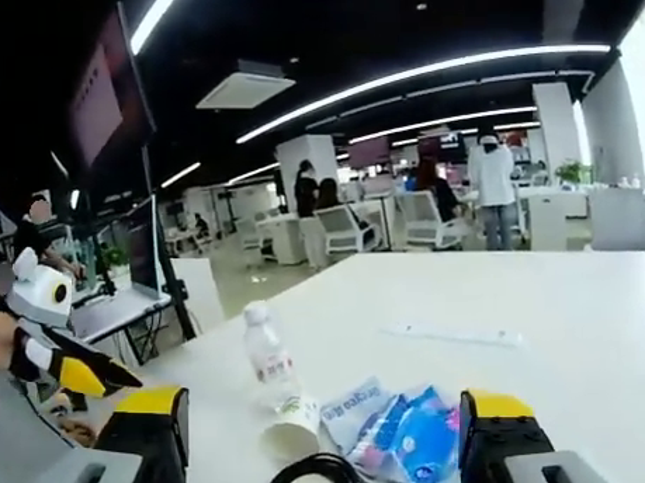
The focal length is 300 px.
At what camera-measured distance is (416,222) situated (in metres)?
2.86

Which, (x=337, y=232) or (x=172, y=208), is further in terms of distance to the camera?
(x=172, y=208)

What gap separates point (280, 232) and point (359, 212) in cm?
130.0

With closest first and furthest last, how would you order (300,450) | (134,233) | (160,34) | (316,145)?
(300,450), (134,233), (160,34), (316,145)

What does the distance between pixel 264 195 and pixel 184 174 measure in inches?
62.47

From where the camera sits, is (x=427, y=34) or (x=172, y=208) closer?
(x=427, y=34)

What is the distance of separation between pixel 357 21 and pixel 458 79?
2619 millimetres

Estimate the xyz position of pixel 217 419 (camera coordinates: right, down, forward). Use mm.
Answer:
(-173, 287, 397)

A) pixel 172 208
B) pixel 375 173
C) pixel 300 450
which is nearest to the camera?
pixel 300 450

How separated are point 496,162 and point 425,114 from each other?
11.524 feet

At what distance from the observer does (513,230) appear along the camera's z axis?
247.6 cm

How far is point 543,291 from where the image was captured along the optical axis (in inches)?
22.62

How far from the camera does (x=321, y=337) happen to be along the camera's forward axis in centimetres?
63.2

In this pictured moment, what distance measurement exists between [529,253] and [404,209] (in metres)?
2.18

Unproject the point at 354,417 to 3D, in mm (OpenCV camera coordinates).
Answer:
(45, 241, 353)

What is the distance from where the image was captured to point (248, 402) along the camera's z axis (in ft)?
1.43

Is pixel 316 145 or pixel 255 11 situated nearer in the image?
pixel 255 11

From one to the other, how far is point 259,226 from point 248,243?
41.3cm

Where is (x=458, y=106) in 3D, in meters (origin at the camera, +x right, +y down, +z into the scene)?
(2.622, -2.675, 4.889)

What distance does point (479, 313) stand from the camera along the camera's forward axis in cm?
56.9

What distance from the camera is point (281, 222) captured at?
4.38 m

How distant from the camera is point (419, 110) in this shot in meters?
5.18

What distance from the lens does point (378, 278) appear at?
947mm
